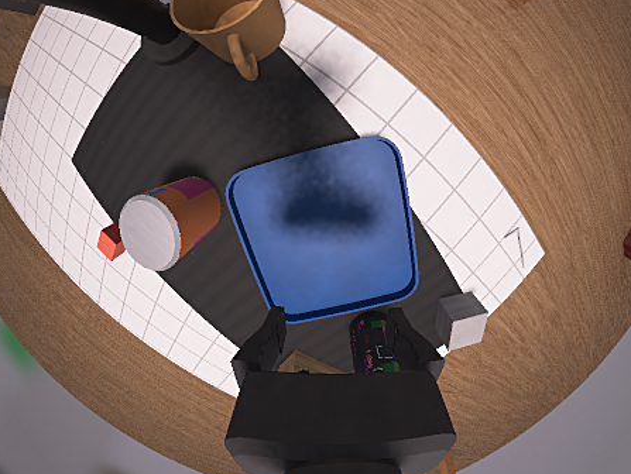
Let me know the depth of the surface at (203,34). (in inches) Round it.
Maybe 6 inches.
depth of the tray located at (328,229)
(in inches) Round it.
Around 12 inches.
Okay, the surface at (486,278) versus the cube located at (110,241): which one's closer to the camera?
The cube located at (110,241) is closer to the camera.
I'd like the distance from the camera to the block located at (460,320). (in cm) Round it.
The block located at (460,320) sits about 29 centimetres away.
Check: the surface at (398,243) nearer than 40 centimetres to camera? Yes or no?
Yes
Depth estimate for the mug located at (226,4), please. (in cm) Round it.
Looks like 20 centimetres.
